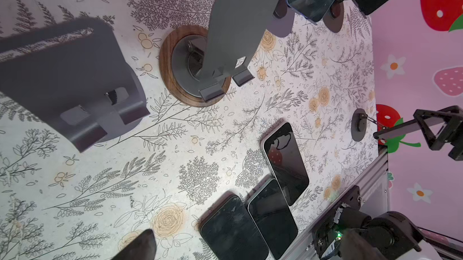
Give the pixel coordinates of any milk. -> I don't see any milk in this image.
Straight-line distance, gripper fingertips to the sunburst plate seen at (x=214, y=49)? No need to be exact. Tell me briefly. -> No sunburst plate in view, so I can't say.
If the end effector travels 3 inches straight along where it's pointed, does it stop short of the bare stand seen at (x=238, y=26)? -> Yes
